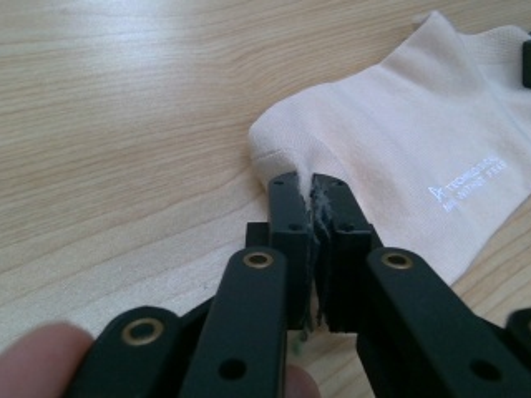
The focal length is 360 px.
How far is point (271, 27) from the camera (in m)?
0.163
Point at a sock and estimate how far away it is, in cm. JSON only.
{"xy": [443, 140], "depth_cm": 13.9}
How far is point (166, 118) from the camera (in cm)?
12.7
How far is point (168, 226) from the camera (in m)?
0.108
